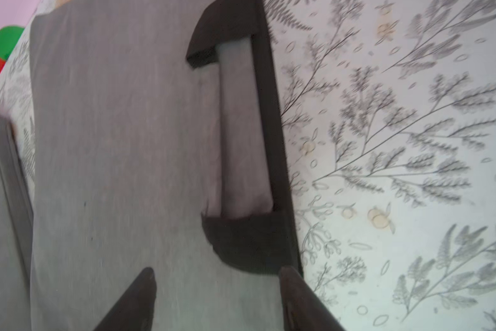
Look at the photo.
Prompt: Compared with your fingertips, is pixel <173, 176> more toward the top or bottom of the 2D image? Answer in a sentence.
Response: Pixel <173, 176> is nearer the top of the 2D image than the fingertips.

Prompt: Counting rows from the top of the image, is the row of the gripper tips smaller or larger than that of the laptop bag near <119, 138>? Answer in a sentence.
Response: The row number is larger for the gripper tips.

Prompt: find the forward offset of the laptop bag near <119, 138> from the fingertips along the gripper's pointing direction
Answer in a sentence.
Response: The forward offset of the laptop bag near <119, 138> from the gripper's fingertips along the gripper's pointing direction is 12.5 centimeters.

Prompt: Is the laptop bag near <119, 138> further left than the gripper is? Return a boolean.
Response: true

